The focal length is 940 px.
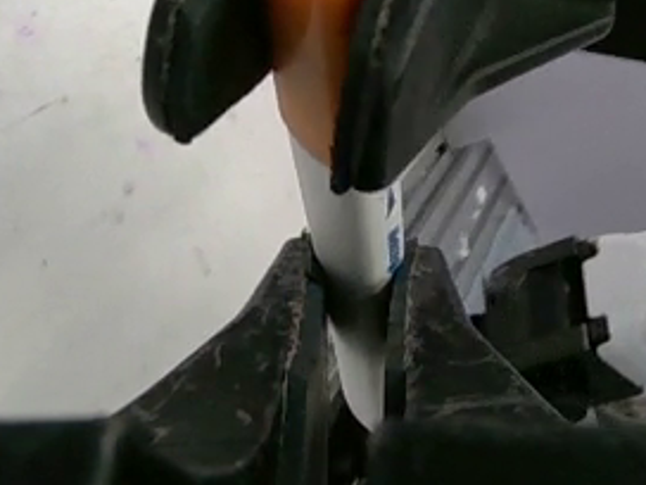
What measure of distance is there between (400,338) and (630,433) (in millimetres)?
69

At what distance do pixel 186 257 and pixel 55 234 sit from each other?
7.4 centimetres

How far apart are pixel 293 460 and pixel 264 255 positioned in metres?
0.423

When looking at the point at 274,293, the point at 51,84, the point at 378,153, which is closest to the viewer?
the point at 378,153

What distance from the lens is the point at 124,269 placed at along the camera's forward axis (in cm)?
41.6

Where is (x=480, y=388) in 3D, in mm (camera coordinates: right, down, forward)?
(15, 14, 88)

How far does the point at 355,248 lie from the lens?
0.408ft

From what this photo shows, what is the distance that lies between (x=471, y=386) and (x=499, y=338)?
0.396 m

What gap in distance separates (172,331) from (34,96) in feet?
0.388

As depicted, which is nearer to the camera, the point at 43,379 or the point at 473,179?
the point at 43,379

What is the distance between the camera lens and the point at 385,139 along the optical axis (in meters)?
0.078

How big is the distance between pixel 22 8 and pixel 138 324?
0.146 metres

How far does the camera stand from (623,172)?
756 millimetres

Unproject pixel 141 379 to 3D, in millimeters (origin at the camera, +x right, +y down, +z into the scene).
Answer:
(-75, 56, 405)

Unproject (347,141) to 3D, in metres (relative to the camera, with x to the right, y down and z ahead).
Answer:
(0.002, -0.009, 0.078)

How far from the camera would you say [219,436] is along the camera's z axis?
0.077 meters

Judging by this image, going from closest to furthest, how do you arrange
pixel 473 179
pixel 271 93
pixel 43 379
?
pixel 43 379 < pixel 271 93 < pixel 473 179

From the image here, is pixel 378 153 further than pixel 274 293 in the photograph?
No

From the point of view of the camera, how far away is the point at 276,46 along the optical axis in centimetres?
8.9

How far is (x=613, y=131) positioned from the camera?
2.432 feet

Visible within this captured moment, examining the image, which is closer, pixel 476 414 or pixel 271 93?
pixel 476 414

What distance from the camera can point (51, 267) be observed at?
38.4 centimetres

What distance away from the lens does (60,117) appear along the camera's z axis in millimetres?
410
